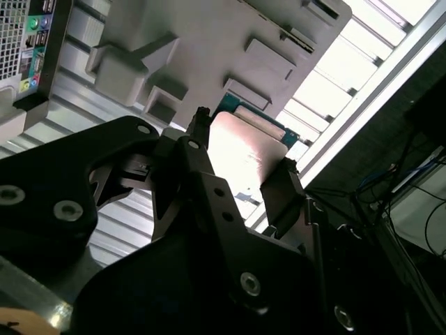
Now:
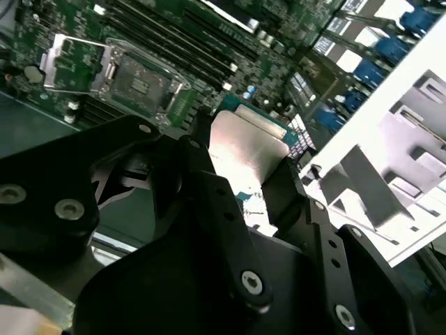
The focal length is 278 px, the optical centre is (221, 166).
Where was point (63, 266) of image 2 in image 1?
on the gripper
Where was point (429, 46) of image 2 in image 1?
out of view
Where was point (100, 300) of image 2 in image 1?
on the gripper
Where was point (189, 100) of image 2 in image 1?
out of view
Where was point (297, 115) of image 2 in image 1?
out of view
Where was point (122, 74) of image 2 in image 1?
out of view
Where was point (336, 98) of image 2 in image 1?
out of view
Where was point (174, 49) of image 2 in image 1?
out of view
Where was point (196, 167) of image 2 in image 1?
on the gripper
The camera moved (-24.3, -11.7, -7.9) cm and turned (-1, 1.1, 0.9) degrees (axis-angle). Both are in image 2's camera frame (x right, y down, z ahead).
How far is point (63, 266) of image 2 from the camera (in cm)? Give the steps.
In image 1: it moves with the camera, so can't triangulate
Depth ≈ 6.0 cm
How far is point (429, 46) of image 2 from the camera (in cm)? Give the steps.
In image 1: out of view, so can't triangulate
Depth ≈ 15.6 cm
